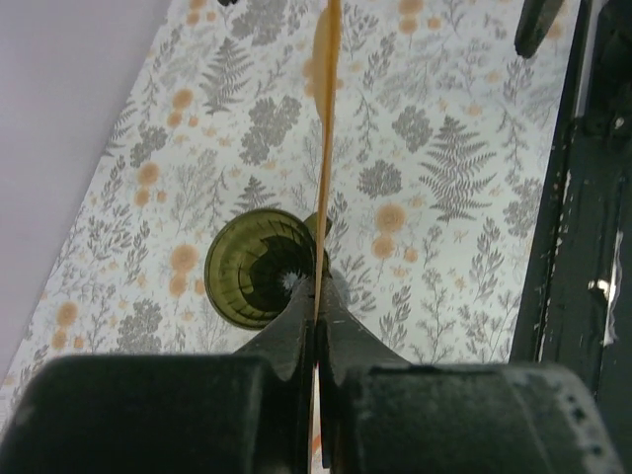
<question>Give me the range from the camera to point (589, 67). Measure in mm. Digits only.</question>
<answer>513</answer>
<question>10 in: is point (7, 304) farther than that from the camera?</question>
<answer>Yes</answer>
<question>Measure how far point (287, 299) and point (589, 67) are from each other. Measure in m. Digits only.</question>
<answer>0.503</answer>
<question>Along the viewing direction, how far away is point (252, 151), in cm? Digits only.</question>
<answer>61.1</answer>
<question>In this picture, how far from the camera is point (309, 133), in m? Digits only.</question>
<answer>0.593</answer>
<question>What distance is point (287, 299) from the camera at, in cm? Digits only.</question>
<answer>39.6</answer>
